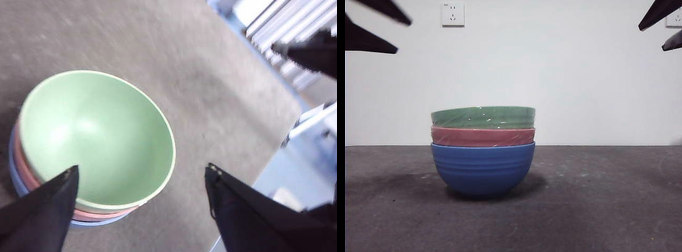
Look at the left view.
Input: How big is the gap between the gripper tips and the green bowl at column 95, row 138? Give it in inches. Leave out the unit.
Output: 9.3
